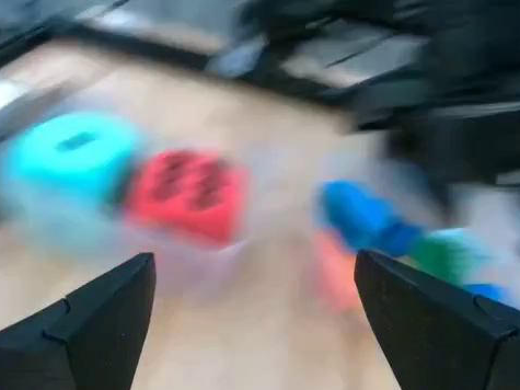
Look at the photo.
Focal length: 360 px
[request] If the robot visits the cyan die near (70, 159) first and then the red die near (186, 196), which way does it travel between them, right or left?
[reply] Right
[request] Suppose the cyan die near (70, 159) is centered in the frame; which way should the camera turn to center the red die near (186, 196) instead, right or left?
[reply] Right
